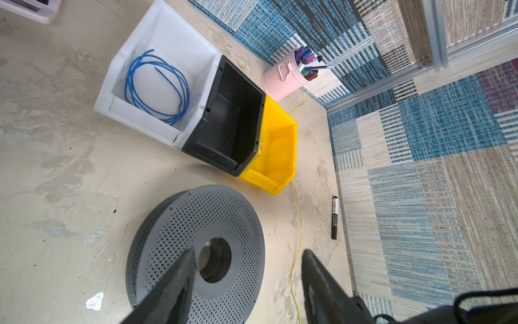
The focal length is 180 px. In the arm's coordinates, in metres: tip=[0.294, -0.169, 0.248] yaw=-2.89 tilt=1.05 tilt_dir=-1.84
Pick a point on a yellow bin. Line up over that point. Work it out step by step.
Yellow bin: pixel (280, 146)
Where the gripper would land: (151, 247)
Gap right in the image ≈ 0.286 m
Gap up in the image ≈ 0.217 m
Image right, in the arm's axes = (cos(yaw), sin(yaw)) = (cos(-2.89), sin(-2.89)) = (-0.969, -0.249)
Image up, in the arm's axes = (-sin(yaw), cos(yaw)) = (0.249, -0.969)
Move = gap right × image right + gap up × image up = 0.286 × (-0.969, -0.249) + 0.217 × (0.249, -0.969) = (-0.223, -0.281) m
Target = tip + move = (0.294, -0.169) + (-0.223, -0.281) = (0.071, -0.450) m
Length of the move = √((-0.223)² + (-0.281)²) = 0.359 m
Lined up already (within 0.02 m)? 0.359 ≥ 0.02, so no
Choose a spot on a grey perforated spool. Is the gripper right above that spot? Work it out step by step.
Grey perforated spool: pixel (232, 213)
Where the gripper would land: (151, 247)
Gap right in the image ≈ 0.114 m
Gap up in the image ≈ 0.043 m
Image right, in the arm's axes = (cos(yaw), sin(yaw)) = (cos(-2.89), sin(-2.89)) = (-0.969, -0.249)
Image up, in the arm's axes = (-sin(yaw), cos(yaw)) = (0.249, -0.969)
Move = gap right × image right + gap up × image up = 0.114 × (-0.969, -0.249) + 0.043 × (0.249, -0.969) = (-0.100, -0.070) m
Target = tip + move = (0.294, -0.169) + (-0.100, -0.070) = (0.194, -0.239) m
Length of the move = √((-0.100)² + (-0.070)²) = 0.122 m
Lined up (within 0.02 m)? 0.122 ≥ 0.02, so no
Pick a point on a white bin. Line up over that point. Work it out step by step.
White bin: pixel (173, 34)
Where the gripper would land: (151, 247)
Gap right in the image ≈ -0.022 m (as if seen from straight overhead; perspective puts the point's pixel right of the landing spot)
Gap up in the image ≈ 0.305 m
Image right, in the arm's axes = (cos(yaw), sin(yaw)) = (cos(-2.89), sin(-2.89)) = (-0.969, -0.249)
Image up, in the arm's axes = (-sin(yaw), cos(yaw)) = (0.249, -0.969)
Move = gap right × image right + gap up × image up = -0.022 × (-0.969, -0.249) + 0.305 × (0.249, -0.969) = (0.097, -0.290) m
Target = tip + move = (0.294, -0.169) + (0.097, -0.290) = (0.391, -0.459) m
Length of the move = √(0.097² + (-0.290)²) = 0.306 m
Lined up already (within 0.02 m)? 0.306 ≥ 0.02, so no
